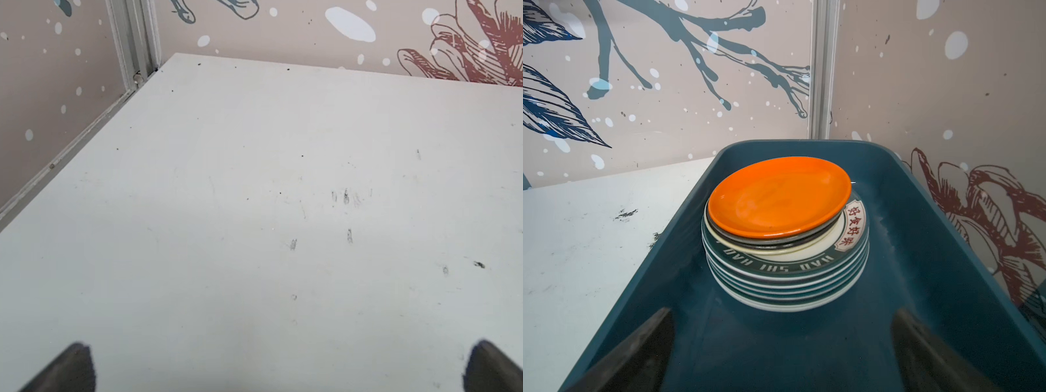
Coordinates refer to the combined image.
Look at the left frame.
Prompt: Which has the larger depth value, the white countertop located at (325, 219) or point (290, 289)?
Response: white countertop located at (325, 219)

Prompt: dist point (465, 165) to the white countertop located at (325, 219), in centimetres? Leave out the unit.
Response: 13.9

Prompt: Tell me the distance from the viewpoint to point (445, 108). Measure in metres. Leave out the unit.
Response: 0.389

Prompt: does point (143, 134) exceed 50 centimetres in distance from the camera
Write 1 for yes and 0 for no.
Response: 0

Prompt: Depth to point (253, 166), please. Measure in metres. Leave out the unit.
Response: 0.325

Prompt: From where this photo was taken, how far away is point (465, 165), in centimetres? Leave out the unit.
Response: 32.2

